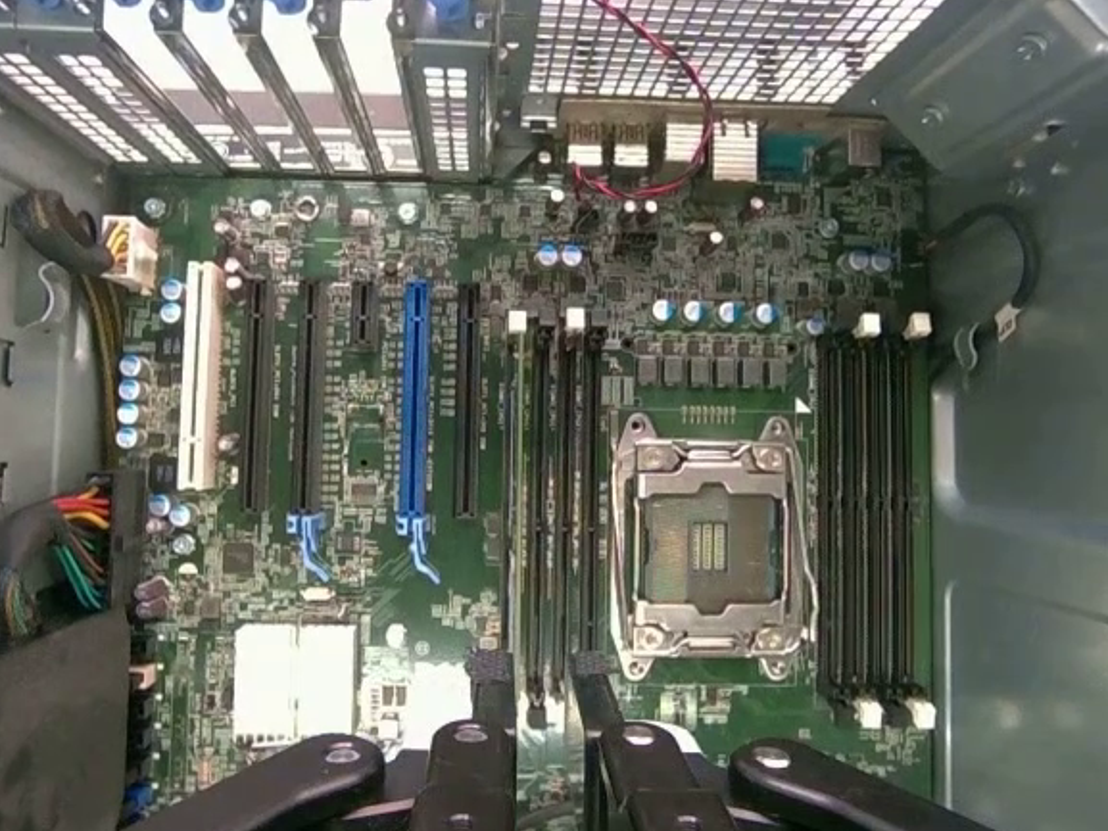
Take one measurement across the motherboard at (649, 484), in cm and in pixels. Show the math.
Actual size: about 30.7 cm
Edge pixels: (150, 501), (926, 475)
Size in pixels = sqrt((926 - 150)^2 + (501 - 475)^2) = 776 px
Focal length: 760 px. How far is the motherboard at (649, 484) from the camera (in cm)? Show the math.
Distance = focal length * actual size / size in pixels = 760 * 30.7 / 776 = 30.1 cm
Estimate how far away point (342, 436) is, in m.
0.299
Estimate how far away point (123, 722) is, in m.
0.264
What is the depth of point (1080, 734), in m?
0.230
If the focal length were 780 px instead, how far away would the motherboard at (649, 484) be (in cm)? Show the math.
Distance = focal length * actual size / size in pixels = 780 * 30.7 / 776 = 30.9 cm
